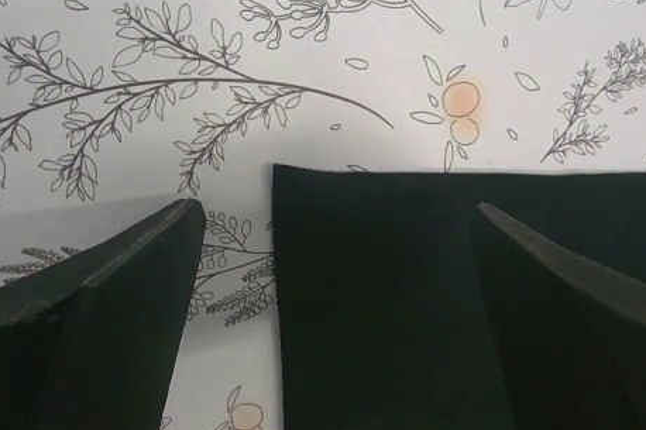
distance camera to the black cloth near column 394, row 395 - 0.172 m
the black cloth near column 394, row 395 side-to-side offset - Right 0.019 m
